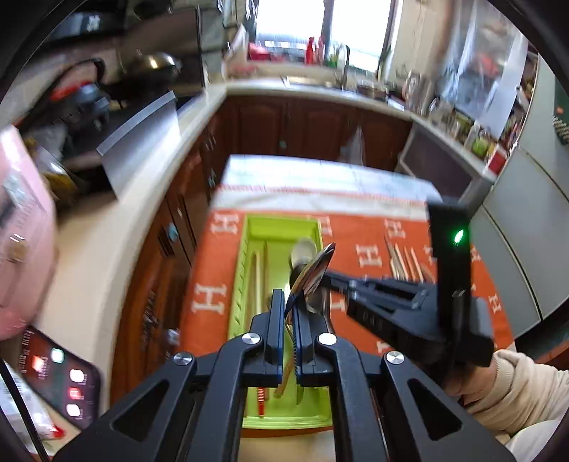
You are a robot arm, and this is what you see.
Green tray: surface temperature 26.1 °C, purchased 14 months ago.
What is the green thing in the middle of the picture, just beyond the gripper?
A tray holding utensils
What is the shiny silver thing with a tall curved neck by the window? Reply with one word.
Faucet
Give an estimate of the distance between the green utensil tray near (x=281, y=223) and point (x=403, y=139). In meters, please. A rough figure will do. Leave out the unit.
1.18
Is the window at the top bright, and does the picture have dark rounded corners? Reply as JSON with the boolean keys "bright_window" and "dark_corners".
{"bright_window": true, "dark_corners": true}
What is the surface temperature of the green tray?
The green tray's surface temperature is 26.1 °C.
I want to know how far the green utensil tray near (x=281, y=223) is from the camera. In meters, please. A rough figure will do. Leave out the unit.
0.34
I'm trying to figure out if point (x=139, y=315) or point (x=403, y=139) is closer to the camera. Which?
point (x=139, y=315)
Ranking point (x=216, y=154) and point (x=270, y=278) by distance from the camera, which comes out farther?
point (x=216, y=154)
